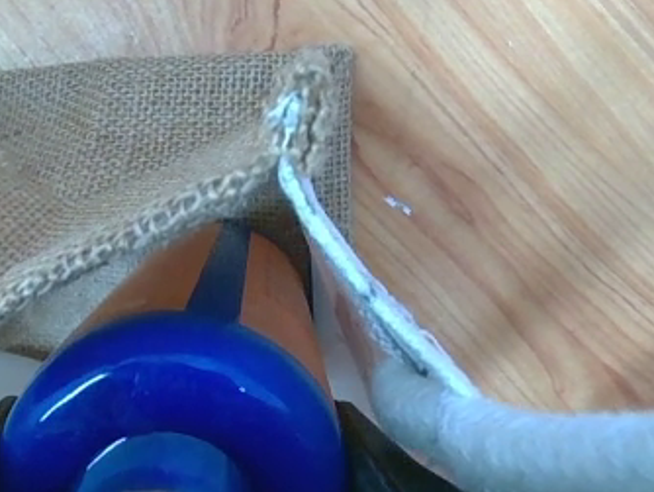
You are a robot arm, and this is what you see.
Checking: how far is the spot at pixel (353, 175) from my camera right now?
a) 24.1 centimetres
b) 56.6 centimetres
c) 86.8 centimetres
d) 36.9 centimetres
a
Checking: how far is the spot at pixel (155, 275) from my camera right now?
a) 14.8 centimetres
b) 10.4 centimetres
a
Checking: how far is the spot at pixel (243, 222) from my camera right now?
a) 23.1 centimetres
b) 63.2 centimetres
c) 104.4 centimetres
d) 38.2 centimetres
a
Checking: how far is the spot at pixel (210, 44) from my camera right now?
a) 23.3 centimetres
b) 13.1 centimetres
a
